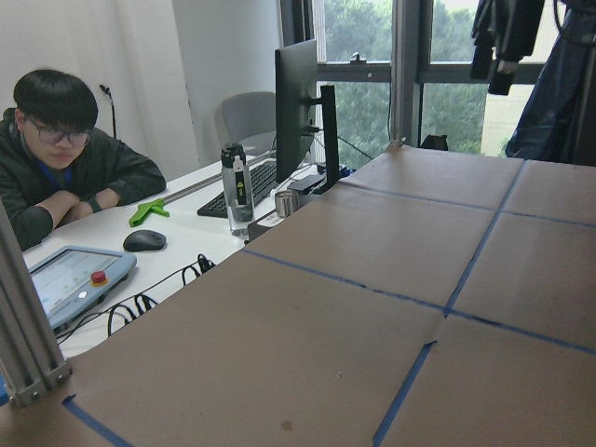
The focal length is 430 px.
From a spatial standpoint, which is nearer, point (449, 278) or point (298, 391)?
point (298, 391)

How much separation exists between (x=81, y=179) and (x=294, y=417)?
111.3 centimetres

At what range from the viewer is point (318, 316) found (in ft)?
2.107

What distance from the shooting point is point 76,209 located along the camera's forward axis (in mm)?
1266

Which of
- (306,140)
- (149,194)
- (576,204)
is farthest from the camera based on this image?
(149,194)

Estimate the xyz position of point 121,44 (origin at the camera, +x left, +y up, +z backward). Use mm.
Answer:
(951, 978, -2325)

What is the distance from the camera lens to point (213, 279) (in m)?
0.747

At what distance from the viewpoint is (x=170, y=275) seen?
94.4 centimetres

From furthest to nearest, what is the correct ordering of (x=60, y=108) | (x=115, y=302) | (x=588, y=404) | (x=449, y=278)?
(x=60, y=108)
(x=115, y=302)
(x=449, y=278)
(x=588, y=404)

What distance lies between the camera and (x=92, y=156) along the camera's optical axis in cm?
132.1

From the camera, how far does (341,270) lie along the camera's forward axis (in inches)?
29.66

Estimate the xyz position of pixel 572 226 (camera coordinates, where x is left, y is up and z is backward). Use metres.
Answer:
(-0.538, -0.001, -0.849)

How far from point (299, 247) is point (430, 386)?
39.1cm

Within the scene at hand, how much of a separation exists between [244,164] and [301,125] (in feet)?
0.768

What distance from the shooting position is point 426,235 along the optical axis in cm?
85.2

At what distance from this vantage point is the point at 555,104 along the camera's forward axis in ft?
6.693

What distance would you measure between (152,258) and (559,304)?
2.723 ft

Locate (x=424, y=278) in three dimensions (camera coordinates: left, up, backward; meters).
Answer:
(-0.207, -0.087, -0.715)

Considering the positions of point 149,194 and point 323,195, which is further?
point 149,194

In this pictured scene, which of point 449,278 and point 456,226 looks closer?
point 449,278

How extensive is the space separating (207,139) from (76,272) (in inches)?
62.01

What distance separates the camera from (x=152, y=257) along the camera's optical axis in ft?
3.390

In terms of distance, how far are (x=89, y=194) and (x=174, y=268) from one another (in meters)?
0.538
